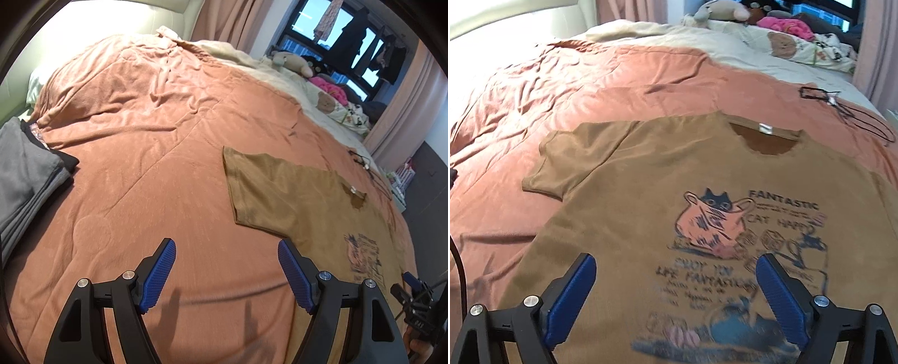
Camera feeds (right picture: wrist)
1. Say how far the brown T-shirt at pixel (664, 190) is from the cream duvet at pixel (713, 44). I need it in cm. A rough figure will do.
82 centimetres
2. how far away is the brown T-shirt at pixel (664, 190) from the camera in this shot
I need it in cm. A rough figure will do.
37 centimetres
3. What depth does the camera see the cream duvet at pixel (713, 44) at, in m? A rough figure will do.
0.86 metres
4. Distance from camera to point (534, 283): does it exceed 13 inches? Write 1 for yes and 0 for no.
0
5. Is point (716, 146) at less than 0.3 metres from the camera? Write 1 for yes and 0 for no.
0
